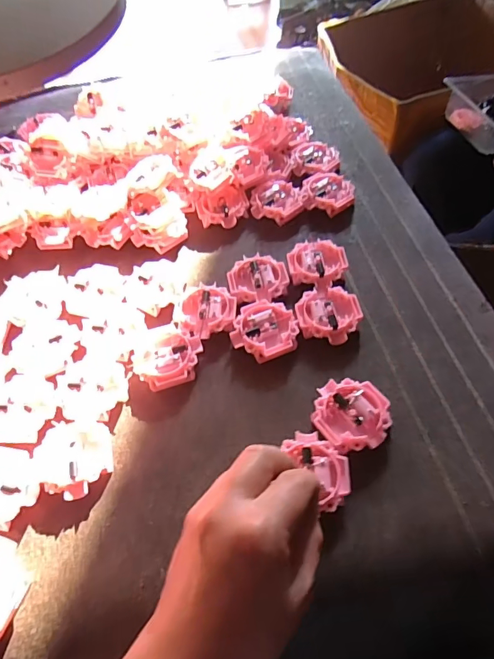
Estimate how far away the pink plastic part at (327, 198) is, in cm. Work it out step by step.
Opposite edges: (302, 195), (355, 195)
Actual size ≈ 5.5 cm
Size in pixels = 355 − 302 = 53 px
Focal length ≈ 440 px
Distance from the camera = focal length × actual size ÷ size in pixels = 440 × 5.5 ÷ 53 = 45.7 cm
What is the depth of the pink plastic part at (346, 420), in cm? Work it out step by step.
Opposite edges: (311, 416), (391, 416)
Actual size ≈ 5.8 cm
Size in pixels = 391 − 311 = 80 px
Distance from the camera = focal length × actual size ÷ size in pixels = 440 × 5.8 ÷ 80 = 31.9 cm
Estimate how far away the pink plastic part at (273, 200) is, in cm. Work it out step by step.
Opposite edges: (249, 201), (303, 201)
Actual size ≈ 5.5 cm
Size in pixels = 303 − 249 = 54 px
Distance from the camera = focal length × actual size ÷ size in pixels = 440 × 5.5 ÷ 54 = 44.8 cm
